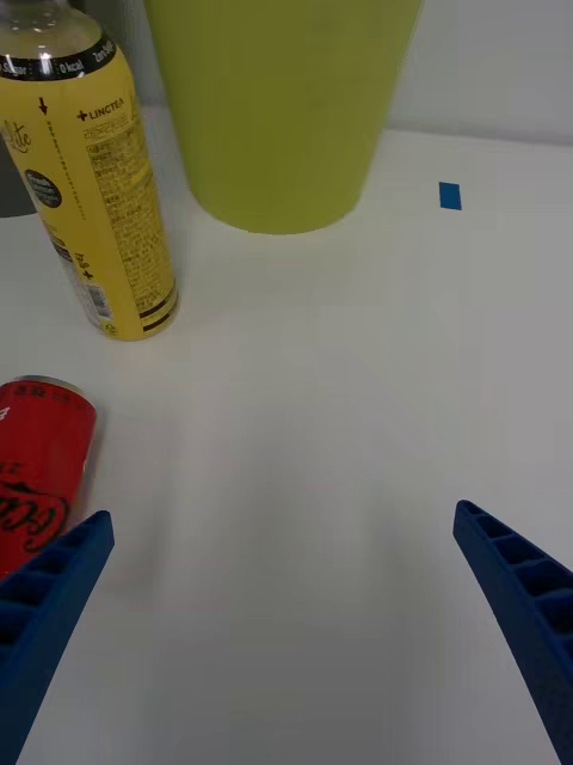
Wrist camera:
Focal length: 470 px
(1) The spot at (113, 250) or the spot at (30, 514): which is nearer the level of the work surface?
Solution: The spot at (30, 514)
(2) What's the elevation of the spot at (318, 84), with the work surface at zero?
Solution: 11.8 centimeters
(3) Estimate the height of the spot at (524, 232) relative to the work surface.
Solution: 0.0 centimeters
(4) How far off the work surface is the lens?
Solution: 25.7 centimeters
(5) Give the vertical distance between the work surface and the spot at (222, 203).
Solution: 1.9 centimeters
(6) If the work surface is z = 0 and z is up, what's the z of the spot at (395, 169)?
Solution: 0.0 centimeters
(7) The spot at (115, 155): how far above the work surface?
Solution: 13.0 centimeters
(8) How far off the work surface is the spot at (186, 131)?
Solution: 6.9 centimeters
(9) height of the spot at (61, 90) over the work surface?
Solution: 16.0 centimeters
